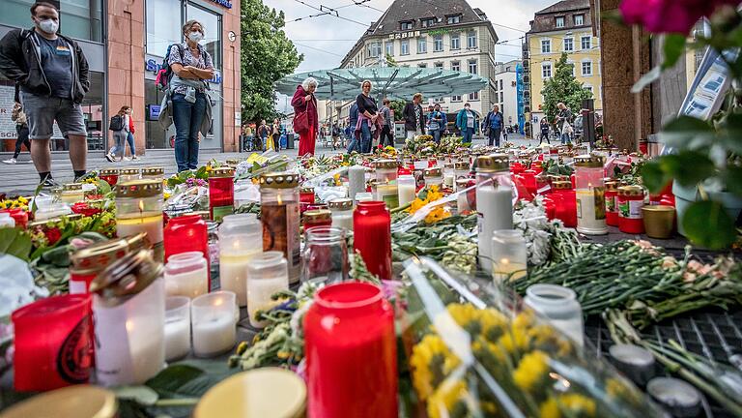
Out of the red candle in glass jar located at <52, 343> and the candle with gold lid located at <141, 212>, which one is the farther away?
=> candle with gold lid
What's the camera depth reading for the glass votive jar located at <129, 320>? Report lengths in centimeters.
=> 52.6
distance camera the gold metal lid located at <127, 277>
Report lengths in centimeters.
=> 50.5
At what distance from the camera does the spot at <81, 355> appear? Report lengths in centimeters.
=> 52.7
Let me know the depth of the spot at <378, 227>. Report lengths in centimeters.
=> 81.0
